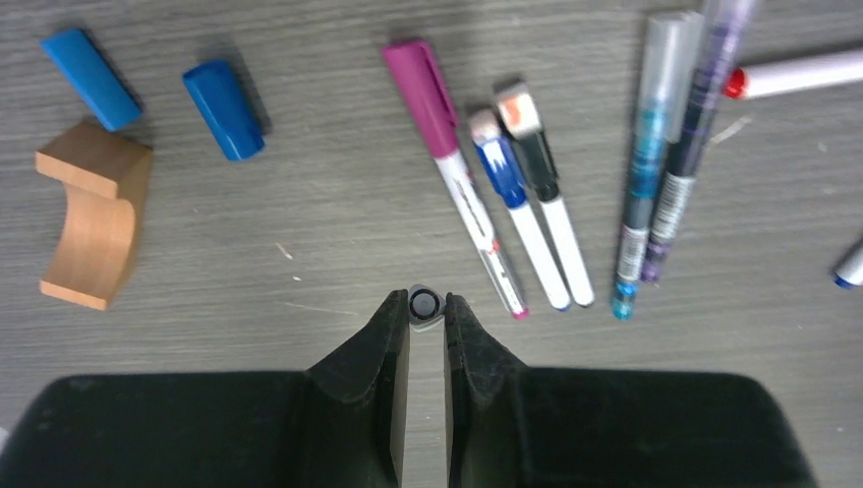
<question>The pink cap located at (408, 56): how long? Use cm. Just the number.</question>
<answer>3.9</answer>
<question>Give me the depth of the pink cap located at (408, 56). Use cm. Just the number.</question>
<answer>13.7</answer>
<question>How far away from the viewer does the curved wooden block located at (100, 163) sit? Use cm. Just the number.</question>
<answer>15.1</answer>
